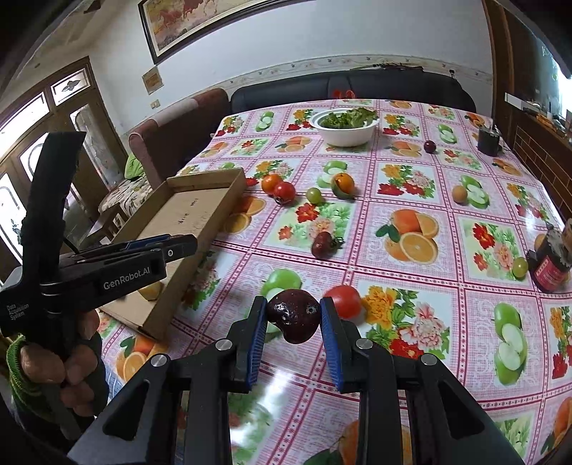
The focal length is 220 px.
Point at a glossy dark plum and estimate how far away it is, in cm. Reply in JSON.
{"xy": [295, 317], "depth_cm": 10.9}
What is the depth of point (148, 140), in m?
1.059
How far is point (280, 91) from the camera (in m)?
1.322
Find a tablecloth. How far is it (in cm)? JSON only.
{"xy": [411, 293], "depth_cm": 18.5}
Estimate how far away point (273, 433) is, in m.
0.123
